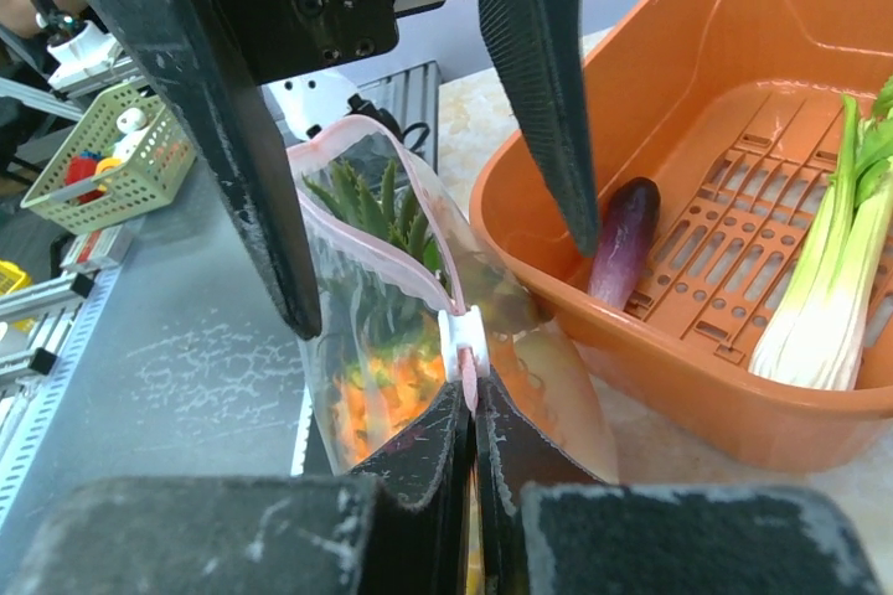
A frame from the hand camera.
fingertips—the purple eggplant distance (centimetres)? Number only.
32.2

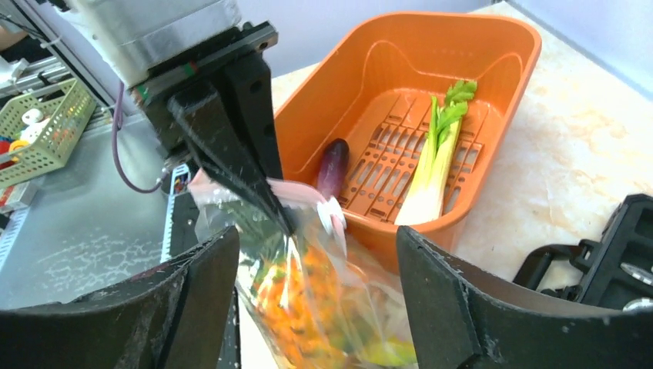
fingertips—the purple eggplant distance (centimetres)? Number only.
36.5

